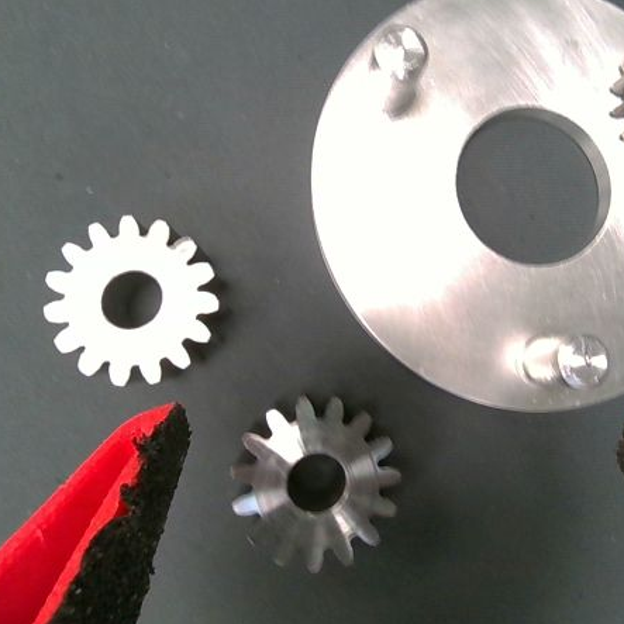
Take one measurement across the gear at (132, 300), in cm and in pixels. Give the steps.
Actual size: about 3.9 cm
Opposite edges: (55, 300), (217, 300)
Apparent size = 217 - 55 = 162 px
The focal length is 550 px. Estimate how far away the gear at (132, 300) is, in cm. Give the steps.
Depth = focal length * actual size / apparent size = 550 * 3.9 / 162 = 13.2 cm
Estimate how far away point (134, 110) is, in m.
0.163
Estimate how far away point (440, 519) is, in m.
0.161
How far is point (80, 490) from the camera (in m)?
0.073
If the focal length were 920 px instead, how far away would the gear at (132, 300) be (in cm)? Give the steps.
Depth = focal length * actual size / apparent size = 920 * 3.9 / 162 = 22.1 cm
